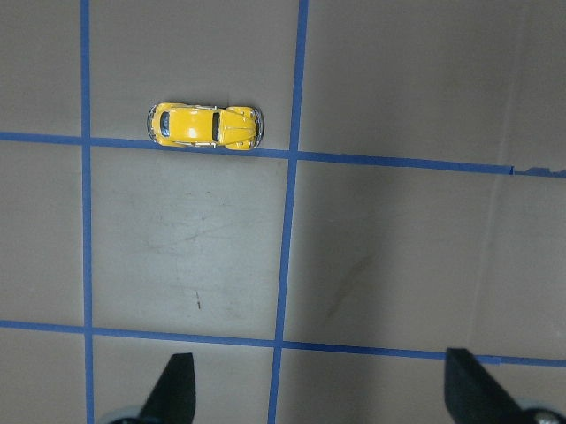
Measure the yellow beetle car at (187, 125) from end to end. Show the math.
Physical span ~ 12.8 cm
Endpoints: (147, 123), (262, 129)
Span in pixels = sqrt((262 - 147)**2 + (129 - 123)**2) = 115 px
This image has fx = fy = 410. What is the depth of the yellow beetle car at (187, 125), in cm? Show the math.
Depth = focal length * physical span / span in pixels = 410 * 12.8 / 115 = 45.6 cm
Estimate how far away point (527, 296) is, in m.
0.502
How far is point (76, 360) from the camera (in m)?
0.524
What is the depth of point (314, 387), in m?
0.528
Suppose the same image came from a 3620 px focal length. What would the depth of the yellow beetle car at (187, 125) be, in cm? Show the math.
Depth = focal length * physical span / span in pixels = 3620 * 12.8 / 115 = 402.9 cm
